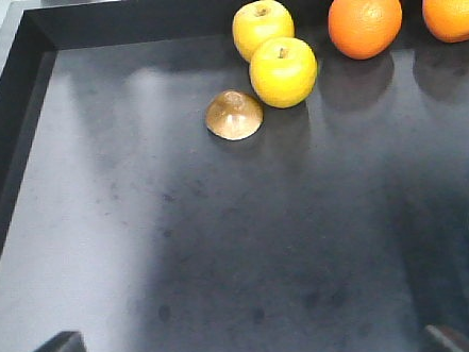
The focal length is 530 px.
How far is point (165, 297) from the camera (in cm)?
51.3
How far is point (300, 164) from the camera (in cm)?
60.0
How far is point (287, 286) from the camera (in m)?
0.511
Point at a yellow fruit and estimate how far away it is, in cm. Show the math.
Location: (283, 66)
Endpoints: (282, 37), (282, 107)
Size in pixels = 107 - 37 = 70 px
Physical size ≈ 8.0 cm
Distance from the camera = focal length · physical size / size in pixels = 530 · 8.0 / 70 = 60.6 cm
